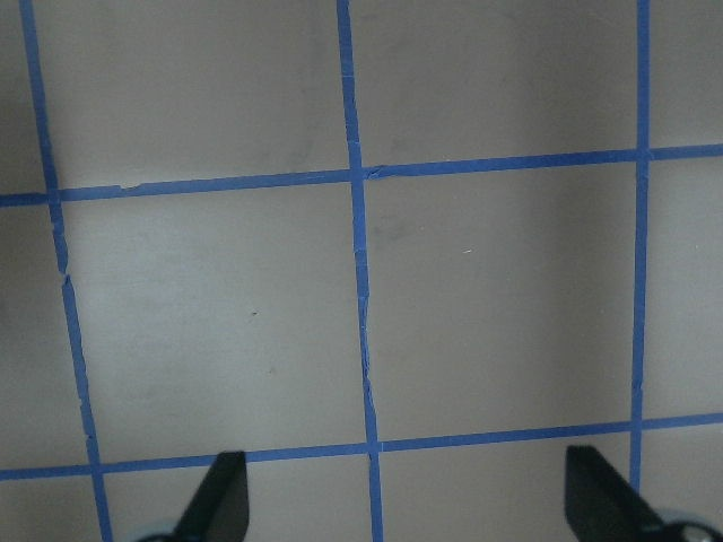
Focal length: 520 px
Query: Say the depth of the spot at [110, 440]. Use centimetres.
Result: approx. 45.5 centimetres
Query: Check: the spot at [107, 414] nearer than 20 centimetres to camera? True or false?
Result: false
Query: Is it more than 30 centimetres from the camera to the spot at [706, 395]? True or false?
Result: true
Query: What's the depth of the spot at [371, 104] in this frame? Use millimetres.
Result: approx. 418 millimetres
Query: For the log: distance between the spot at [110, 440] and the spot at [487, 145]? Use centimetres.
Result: approx. 40.8 centimetres
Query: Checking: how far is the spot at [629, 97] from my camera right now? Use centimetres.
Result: approx. 42.4 centimetres
